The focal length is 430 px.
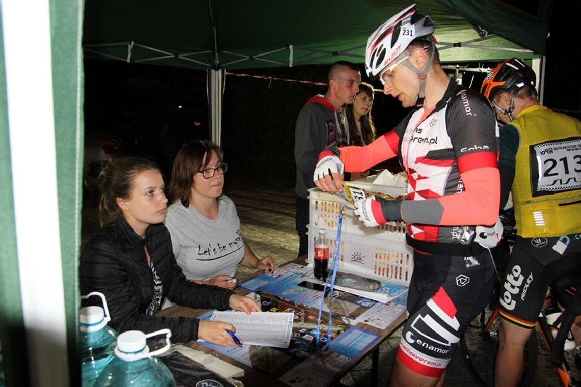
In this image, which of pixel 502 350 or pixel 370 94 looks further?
pixel 370 94

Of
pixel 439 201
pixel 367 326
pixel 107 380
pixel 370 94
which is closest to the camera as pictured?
pixel 107 380

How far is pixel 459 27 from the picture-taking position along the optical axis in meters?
4.34

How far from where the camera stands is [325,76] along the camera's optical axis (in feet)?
38.6

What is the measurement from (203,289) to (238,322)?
1.18 ft

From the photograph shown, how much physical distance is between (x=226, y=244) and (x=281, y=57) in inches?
147

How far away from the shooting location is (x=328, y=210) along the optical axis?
277 cm

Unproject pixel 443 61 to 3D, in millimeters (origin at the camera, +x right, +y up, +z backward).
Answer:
(2171, 1874, -6051)

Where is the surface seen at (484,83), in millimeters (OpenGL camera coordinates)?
(1352, 769, -2965)

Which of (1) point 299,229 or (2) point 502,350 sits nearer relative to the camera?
(2) point 502,350

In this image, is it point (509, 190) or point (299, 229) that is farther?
point (299, 229)

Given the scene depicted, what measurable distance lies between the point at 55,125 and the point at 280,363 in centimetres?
142

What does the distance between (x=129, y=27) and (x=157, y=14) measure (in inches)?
14.2

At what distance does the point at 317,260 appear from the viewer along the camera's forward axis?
2.64 metres

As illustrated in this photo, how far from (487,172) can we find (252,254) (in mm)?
1872

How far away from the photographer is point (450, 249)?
1.82m

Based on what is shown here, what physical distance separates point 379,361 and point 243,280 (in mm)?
1636

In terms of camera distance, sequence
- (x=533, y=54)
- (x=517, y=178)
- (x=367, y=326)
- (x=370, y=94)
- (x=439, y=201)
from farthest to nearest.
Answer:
(x=370, y=94) > (x=533, y=54) > (x=517, y=178) > (x=367, y=326) > (x=439, y=201)

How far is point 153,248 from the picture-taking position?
225 centimetres

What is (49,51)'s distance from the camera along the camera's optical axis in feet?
1.62

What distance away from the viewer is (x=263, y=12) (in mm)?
4895

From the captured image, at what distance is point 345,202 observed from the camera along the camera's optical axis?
2.59 metres

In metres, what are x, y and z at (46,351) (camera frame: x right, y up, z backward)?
(-0.30, -0.20, -0.53)
